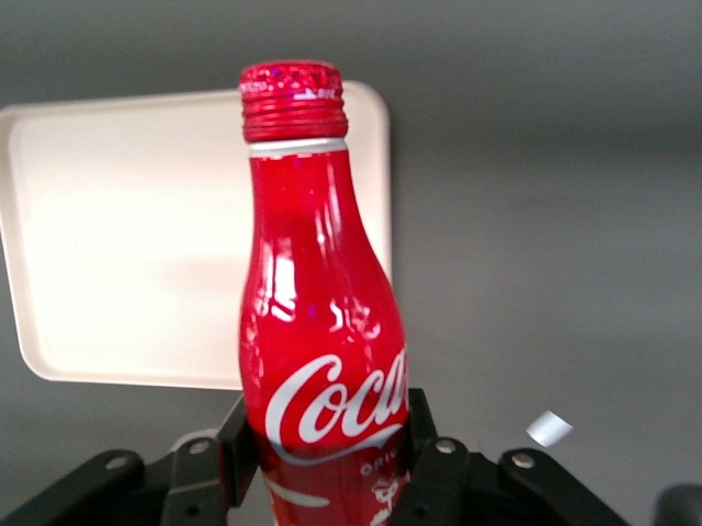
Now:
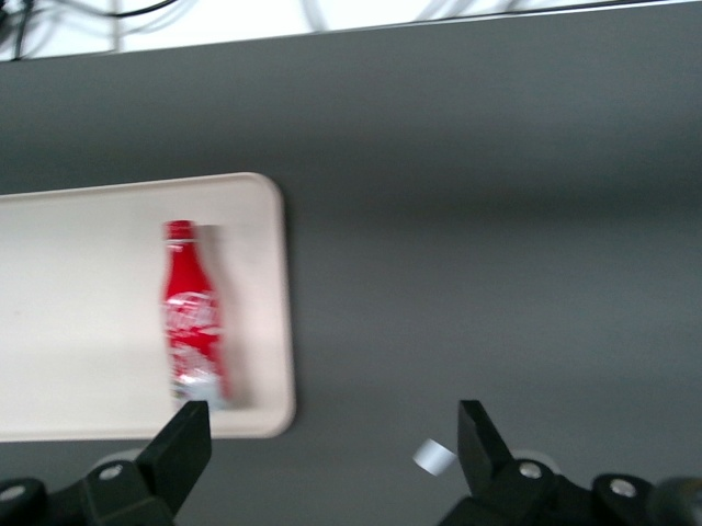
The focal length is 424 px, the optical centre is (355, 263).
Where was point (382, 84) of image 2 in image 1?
out of view
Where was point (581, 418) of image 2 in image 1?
out of view
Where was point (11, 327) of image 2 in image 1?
[81, 258]
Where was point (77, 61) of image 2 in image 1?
out of view
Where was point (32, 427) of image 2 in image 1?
[111, 369]
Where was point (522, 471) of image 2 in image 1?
on the gripper
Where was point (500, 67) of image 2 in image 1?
out of view
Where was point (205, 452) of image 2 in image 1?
on the gripper
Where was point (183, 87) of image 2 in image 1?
out of view
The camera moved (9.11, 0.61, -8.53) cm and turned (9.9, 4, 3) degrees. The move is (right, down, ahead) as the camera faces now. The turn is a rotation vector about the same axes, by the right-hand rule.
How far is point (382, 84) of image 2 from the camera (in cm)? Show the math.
Same point in image 1: out of view, so can't triangulate
Estimated depth ≈ 42.6 cm
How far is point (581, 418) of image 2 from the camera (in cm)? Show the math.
Same point in image 1: out of view, so can't triangulate
Estimated depth ≈ 40.5 cm
